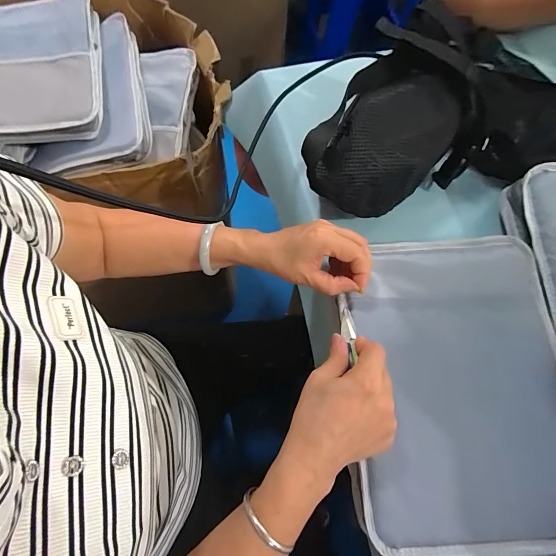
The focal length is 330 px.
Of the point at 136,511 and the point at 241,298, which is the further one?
the point at 241,298

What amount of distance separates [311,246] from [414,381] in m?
0.175

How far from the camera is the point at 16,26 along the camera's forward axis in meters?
0.622

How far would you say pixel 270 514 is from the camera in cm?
23.7

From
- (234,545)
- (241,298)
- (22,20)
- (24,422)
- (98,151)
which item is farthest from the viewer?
(241,298)

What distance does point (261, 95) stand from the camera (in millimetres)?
544

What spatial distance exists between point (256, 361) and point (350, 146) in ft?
2.312

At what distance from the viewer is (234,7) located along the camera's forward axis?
1270 millimetres

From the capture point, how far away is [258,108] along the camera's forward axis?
0.550 m

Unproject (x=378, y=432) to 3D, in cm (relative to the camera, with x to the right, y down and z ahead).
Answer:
(8.1, 12.6, 25.6)

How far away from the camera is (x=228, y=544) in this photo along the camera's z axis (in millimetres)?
241

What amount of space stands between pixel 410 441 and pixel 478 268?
212mm

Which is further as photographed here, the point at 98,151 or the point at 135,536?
the point at 98,151

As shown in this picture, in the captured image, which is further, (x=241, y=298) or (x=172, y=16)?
(x=241, y=298)

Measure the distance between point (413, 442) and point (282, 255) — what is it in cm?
22.7

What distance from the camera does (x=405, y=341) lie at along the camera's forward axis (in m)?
0.347

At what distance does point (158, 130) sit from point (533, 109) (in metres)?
0.570

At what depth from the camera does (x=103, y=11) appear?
677 mm

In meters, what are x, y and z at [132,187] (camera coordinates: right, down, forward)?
(-0.228, -0.139, 0.522)

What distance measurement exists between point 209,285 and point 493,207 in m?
0.709

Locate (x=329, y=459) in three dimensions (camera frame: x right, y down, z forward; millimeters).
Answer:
(41, 145, 248)

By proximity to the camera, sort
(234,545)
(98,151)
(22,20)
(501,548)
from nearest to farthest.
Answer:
(234,545) < (501,548) < (98,151) < (22,20)

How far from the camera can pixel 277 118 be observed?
52.0 centimetres
